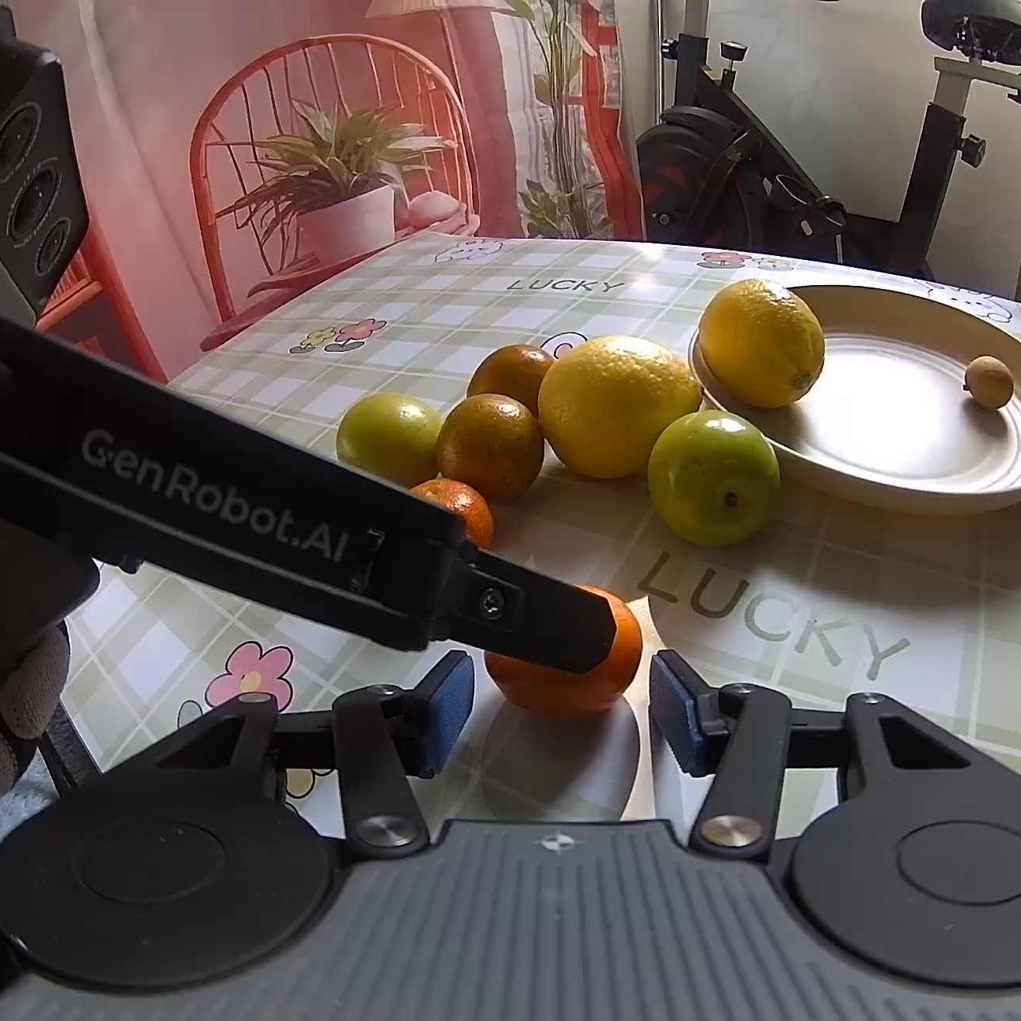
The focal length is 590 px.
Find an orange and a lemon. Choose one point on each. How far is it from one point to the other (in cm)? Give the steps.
Orange: at (481, 519), depth ≈ 20.1 cm
Lemon: at (608, 398), depth ≈ 20.4 cm
Difference in the image plane ≈ 6.1 cm
Depth difference = 20.4 - 20.1 = 0.3 cm
Distance = √(difference in the image plane² + depth difference²) = √(6.1² + 0.3²) = 6.1 cm
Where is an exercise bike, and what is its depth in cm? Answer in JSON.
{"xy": [721, 182], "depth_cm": 100.4}
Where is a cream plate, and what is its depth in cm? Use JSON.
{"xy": [887, 430], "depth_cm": 22.7}
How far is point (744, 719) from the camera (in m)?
0.082
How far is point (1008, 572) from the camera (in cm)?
16.4
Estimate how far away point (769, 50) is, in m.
0.973
